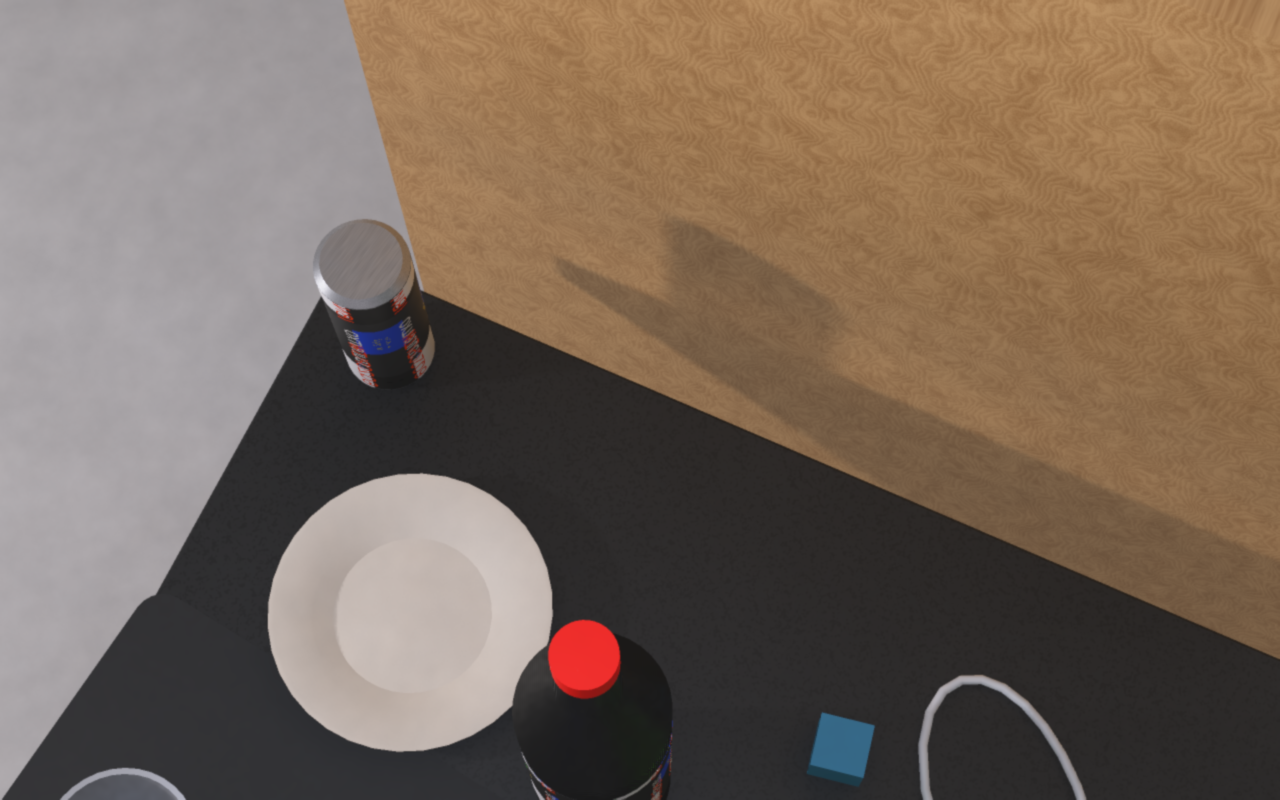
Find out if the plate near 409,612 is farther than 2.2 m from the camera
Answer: No
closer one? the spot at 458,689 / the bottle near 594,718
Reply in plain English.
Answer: Of the bottle near 594,718 and the spot at 458,689, the one nearer the lens is the bottle near 594,718.
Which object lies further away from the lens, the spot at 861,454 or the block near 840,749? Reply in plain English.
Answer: Looking at the spot at 861,454 and the block near 840,749, the one further back is the spot at 861,454.
